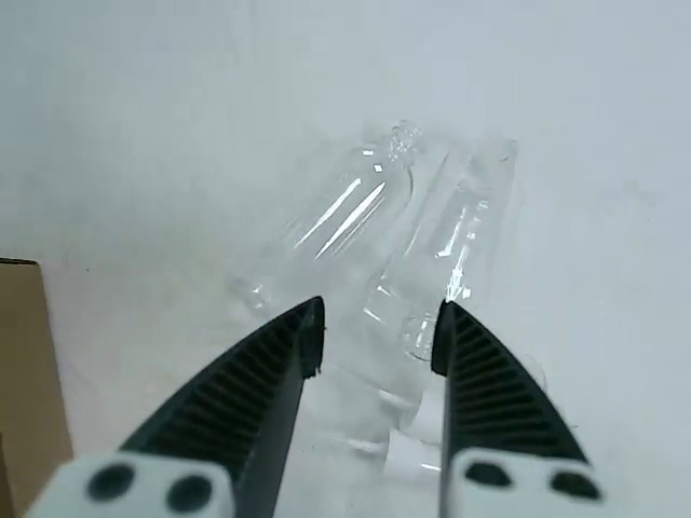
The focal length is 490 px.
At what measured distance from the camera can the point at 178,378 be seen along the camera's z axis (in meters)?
0.247

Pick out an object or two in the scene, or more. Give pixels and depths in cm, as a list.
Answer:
- bottles [329, 216]: 25.6 cm

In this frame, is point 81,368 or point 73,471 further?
point 81,368

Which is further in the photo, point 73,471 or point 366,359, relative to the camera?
point 366,359

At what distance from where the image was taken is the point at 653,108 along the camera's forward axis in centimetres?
26.7

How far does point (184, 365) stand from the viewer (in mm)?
247

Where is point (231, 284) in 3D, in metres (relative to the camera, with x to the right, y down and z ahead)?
(-0.064, 0.013, 0.251)

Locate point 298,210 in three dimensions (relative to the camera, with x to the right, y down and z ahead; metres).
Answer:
(-0.030, -0.026, 0.255)

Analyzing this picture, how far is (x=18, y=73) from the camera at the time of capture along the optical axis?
0.258 metres

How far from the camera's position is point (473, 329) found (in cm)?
12.0

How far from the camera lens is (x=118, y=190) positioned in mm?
254

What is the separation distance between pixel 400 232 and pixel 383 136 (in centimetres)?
5.3

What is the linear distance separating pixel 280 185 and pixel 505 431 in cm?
19.5

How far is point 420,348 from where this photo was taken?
25.4 centimetres

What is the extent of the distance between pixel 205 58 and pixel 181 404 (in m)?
0.221

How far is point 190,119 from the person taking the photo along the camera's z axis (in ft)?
0.847

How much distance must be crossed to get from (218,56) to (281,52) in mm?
33
